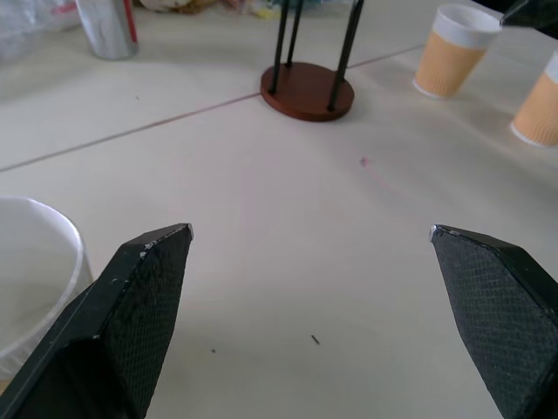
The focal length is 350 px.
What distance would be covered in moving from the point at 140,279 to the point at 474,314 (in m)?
0.07

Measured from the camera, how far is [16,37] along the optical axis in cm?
30.5

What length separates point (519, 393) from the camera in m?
0.07

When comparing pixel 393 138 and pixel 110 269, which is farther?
pixel 393 138

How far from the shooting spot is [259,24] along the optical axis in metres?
0.45

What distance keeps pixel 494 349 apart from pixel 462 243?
0.080ft

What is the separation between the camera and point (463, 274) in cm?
8.4

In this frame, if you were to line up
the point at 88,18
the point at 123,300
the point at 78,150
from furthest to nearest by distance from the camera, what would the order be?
the point at 88,18 → the point at 78,150 → the point at 123,300

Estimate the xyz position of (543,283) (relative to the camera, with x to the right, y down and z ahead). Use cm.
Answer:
(5.0, 1.4, 6.5)

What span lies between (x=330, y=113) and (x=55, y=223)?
0.26 metres

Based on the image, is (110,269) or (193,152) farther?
(193,152)

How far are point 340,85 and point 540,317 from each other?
33.6cm

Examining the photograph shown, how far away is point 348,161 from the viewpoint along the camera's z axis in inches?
11.85

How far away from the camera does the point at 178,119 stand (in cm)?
30.6

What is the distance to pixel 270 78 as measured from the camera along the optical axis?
1.157ft

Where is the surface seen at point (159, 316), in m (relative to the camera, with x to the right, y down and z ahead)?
(-0.026, 0.023, 0.075)

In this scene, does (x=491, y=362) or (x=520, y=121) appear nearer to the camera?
(x=491, y=362)

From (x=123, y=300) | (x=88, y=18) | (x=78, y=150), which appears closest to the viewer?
(x=123, y=300)

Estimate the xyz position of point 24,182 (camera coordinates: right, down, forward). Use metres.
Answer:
(-0.177, -0.019, 0.239)

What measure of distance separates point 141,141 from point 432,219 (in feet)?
0.79

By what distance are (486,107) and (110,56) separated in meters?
0.42

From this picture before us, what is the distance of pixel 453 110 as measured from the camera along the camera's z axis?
0.39 meters

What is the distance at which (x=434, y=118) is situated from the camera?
1.215 feet
